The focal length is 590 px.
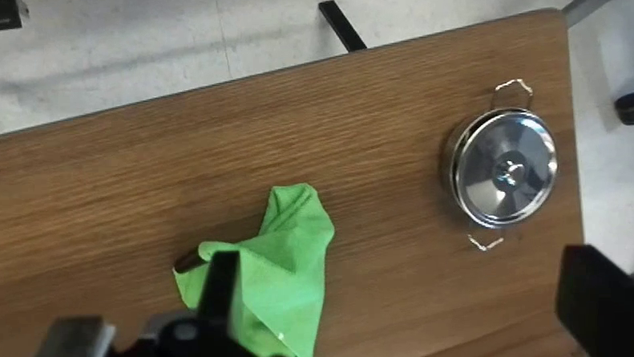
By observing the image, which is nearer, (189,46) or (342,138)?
(342,138)

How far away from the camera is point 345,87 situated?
0.46 metres

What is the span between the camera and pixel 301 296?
458 millimetres

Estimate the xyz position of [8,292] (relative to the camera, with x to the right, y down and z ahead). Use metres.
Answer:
(-0.227, 0.084, 0.424)

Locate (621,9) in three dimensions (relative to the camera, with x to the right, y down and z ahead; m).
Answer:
(0.698, -0.387, 1.384)

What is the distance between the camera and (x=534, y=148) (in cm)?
47.9

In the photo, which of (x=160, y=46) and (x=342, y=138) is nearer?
(x=342, y=138)

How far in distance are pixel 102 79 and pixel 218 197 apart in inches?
30.89

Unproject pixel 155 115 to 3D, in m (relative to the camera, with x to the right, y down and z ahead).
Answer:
(-0.118, -0.046, 0.430)

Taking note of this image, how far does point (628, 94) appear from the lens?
4.696ft

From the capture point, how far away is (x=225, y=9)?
1161mm

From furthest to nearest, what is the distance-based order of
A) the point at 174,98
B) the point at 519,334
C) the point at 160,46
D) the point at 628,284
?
the point at 160,46
the point at 519,334
the point at 174,98
the point at 628,284

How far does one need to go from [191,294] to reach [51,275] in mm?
103

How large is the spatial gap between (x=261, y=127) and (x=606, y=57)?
1214 mm

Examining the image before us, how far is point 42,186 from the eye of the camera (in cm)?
41.9

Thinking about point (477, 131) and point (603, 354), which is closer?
point (603, 354)

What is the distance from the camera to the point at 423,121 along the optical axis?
1.574 feet

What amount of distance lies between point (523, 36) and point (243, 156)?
248 mm

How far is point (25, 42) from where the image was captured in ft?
3.58

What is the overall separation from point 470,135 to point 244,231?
0.20m

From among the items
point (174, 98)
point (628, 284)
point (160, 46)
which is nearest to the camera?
point (628, 284)

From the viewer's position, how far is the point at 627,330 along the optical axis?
13.5cm
